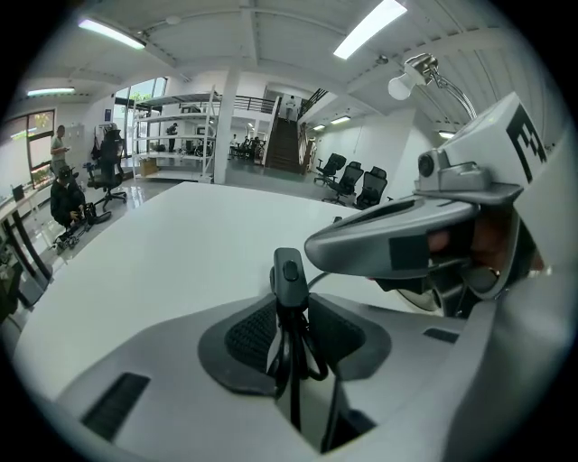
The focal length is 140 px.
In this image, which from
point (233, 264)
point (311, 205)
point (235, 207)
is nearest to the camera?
point (233, 264)

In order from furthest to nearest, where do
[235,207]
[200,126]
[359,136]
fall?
[359,136]
[200,126]
[235,207]

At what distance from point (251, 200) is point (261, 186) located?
3.179 metres

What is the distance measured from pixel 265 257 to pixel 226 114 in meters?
3.254

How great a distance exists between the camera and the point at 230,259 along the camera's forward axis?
16.6cm

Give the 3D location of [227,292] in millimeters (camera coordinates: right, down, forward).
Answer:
(-65, 66, 126)

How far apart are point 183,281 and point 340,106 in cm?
509.9

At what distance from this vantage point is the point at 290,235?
0.786 feet

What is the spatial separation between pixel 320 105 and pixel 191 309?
5.259m

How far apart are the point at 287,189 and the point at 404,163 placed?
2.737 metres

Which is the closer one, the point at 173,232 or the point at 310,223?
the point at 173,232

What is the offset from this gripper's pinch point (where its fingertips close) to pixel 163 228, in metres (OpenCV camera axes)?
(-0.215, -0.054, 0.064)

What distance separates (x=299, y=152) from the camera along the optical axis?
499.8 centimetres

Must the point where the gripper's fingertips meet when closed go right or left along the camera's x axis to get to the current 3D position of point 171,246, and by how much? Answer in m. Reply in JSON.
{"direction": "left", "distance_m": 0.173}

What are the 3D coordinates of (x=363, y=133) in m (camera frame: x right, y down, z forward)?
(2.184, -2.847, 3.281)

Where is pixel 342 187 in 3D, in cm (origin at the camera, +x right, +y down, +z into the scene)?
(122.4, -98.1, 298.3)

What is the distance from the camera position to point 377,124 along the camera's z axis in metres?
2.760

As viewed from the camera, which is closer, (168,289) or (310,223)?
(168,289)

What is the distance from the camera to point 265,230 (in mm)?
238

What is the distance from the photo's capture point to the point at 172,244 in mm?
156

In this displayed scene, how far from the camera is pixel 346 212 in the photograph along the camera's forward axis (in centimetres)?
41.6

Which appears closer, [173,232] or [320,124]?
[173,232]

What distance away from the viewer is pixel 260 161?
4.673m

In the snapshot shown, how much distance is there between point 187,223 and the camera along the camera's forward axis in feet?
0.664

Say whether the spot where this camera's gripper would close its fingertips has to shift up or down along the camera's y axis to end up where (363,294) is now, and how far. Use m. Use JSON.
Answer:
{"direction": "down", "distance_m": 0.036}

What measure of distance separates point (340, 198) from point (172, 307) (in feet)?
12.330

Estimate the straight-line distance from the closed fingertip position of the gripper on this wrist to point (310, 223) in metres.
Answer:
0.200
